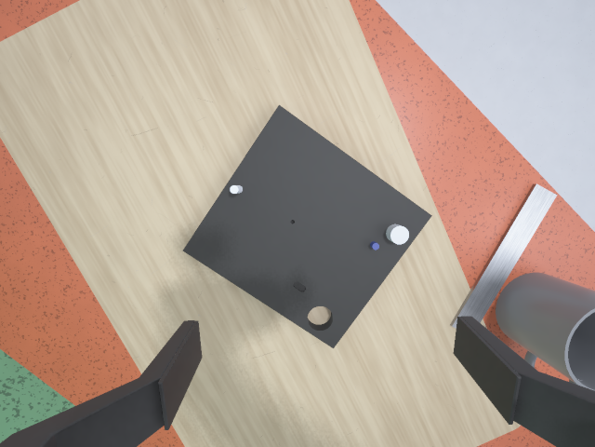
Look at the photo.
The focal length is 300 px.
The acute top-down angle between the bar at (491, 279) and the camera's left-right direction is 63 degrees.
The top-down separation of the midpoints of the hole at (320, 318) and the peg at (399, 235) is 0.12 meters.
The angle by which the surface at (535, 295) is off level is 90 degrees.
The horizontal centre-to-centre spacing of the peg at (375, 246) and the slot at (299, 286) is 0.09 meters.
